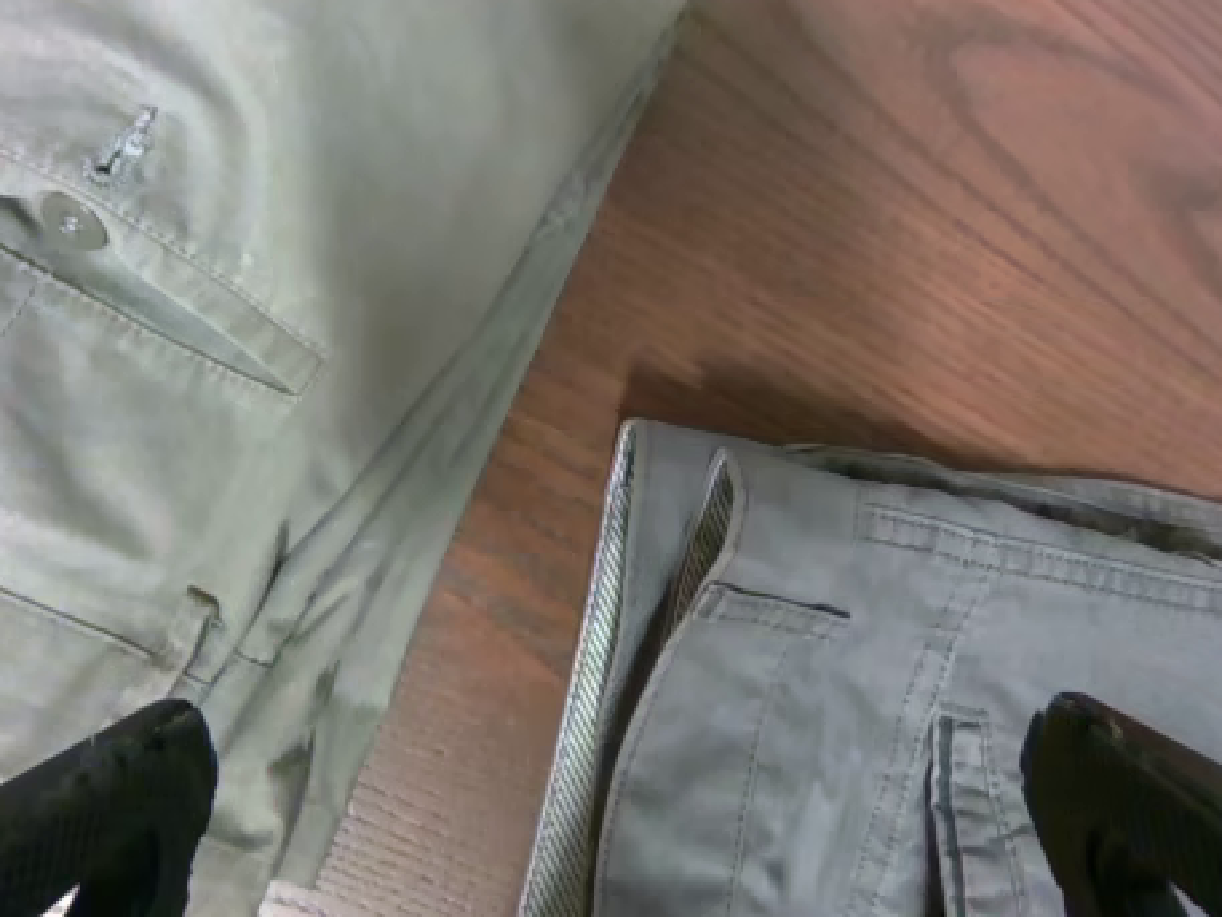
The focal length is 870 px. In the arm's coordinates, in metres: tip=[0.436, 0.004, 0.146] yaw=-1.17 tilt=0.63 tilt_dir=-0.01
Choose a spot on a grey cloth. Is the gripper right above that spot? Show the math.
Grey cloth: pixel (902, 594)
Spot straight below the gripper: (467, 615)
Offset right in the image ~ 0.127 m
Offset up in the image ~ 0.005 m
Image right, in the arm's axes = (cos(yaw), sin(yaw)) = (cos(-1.17), sin(-1.17)) = (0.390, -0.921)
Image up, in the arm's axes = (-sin(yaw), cos(yaw)) = (0.921, 0.390)
Move = offset right * image right + offset up * image up = 0.127 * (0.390, -0.921) + 0.005 * (0.921, 0.390) = (0.054, -0.115) m
New position = tip + move = (0.436, 0.004) + (0.054, -0.115) = (0.490, -0.111) m
Distance to move = sqrt(0.054**2 + (-0.115)**2) = 0.127 m
Lined up (within 0.02 m)? 0.127 >= 0.02, so no
